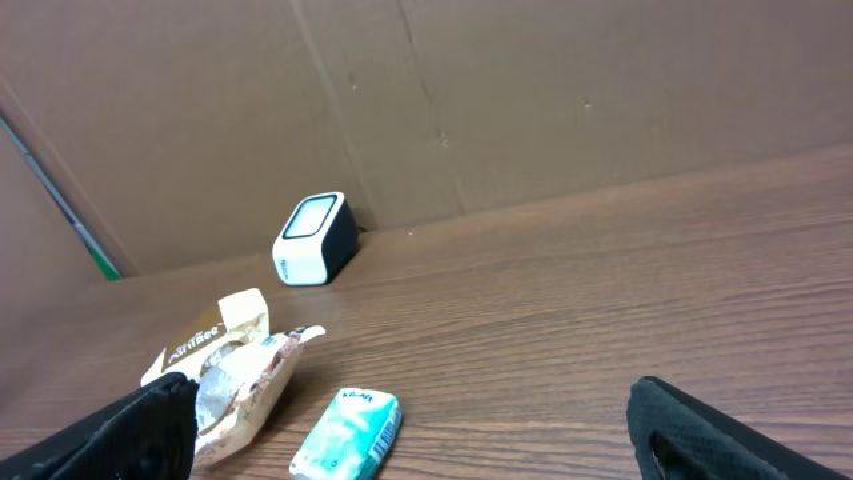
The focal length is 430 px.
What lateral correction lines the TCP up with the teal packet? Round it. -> left by 0.06 m
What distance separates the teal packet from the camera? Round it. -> about 0.29 m
